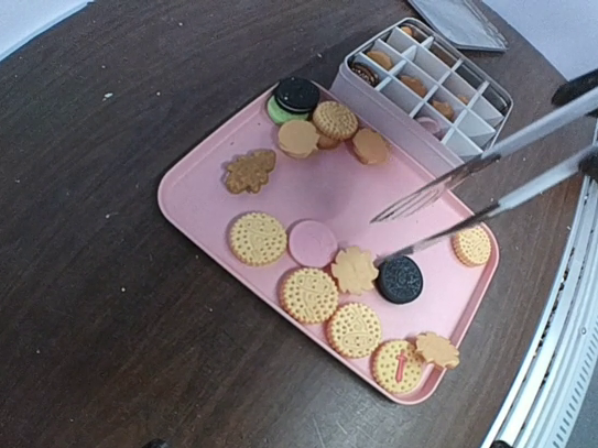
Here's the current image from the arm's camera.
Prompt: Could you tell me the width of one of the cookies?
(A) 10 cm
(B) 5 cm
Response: B

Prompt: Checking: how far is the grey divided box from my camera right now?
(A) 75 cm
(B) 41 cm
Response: B

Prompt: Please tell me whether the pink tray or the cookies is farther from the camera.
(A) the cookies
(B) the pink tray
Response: B

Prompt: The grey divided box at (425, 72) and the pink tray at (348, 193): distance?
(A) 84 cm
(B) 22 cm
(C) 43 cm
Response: B

